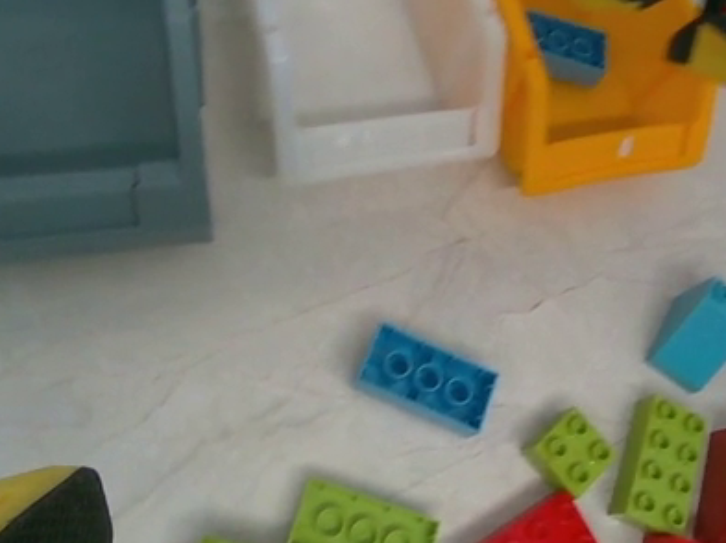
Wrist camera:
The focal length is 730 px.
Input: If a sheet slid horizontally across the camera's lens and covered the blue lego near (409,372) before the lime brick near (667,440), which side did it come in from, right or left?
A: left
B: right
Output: A
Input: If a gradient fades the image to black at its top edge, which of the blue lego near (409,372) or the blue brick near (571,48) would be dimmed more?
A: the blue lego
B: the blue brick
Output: B
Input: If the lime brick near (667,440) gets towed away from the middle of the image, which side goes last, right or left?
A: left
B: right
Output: A
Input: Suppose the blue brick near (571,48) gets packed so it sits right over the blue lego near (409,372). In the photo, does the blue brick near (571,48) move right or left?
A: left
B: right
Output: A
